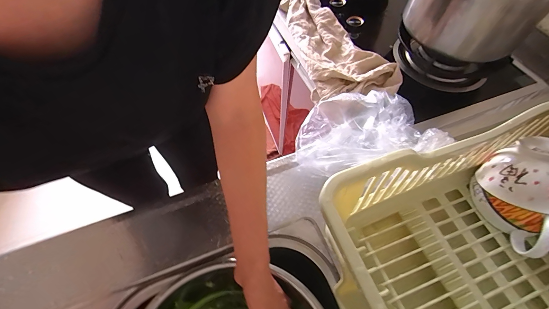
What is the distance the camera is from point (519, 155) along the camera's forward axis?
377 millimetres

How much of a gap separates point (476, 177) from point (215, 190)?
0.43 meters

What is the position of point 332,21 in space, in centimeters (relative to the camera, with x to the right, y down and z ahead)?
(14.6, -33.7, 67.4)

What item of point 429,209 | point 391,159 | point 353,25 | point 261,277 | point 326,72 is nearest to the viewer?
point 391,159

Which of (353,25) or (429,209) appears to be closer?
(429,209)

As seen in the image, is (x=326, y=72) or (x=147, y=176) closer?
(x=326, y=72)

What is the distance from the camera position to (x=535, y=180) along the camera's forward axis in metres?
0.35

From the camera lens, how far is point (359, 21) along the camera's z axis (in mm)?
672

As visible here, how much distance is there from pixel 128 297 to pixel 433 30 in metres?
0.77

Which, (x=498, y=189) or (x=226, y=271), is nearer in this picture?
(x=498, y=189)

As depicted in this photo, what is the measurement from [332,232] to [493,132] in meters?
0.30

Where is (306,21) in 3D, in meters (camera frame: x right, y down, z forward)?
(0.083, -0.346, 0.695)

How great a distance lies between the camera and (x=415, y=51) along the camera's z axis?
64.3 cm

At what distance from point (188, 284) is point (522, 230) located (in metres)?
0.51

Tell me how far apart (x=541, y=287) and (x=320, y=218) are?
12.33 inches

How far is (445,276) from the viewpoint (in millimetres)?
374

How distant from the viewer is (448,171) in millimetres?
440

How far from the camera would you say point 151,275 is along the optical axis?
1.336 ft

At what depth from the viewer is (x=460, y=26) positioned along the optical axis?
0.54 metres

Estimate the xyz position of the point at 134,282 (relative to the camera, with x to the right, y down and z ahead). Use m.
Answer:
(-0.213, 0.195, 0.405)

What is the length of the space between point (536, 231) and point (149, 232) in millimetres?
580

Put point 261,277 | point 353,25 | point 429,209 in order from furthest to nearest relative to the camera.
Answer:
point 353,25, point 429,209, point 261,277

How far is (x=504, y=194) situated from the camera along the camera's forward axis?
14.72 inches
